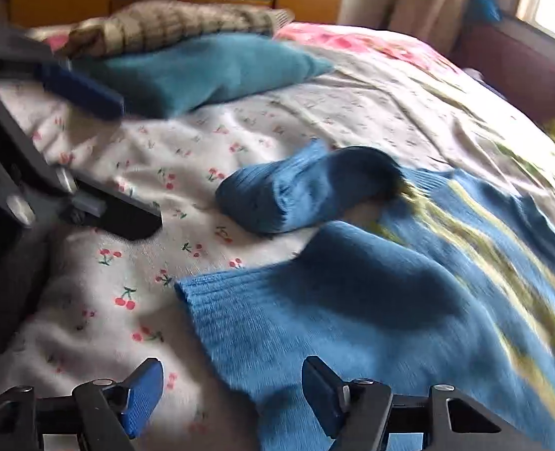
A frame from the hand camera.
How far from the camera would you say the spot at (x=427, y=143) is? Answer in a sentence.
Measured from the camera, the spot at (x=427, y=143) is 50.4 centimetres away.
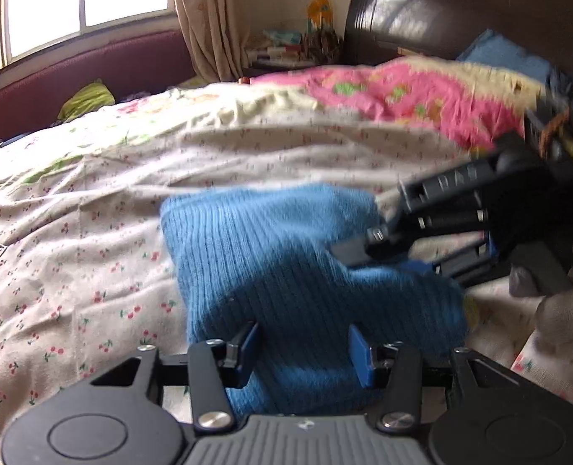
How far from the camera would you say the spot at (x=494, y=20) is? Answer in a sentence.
Measured from the camera, the spot at (x=494, y=20) is 63.3 centimetres away.
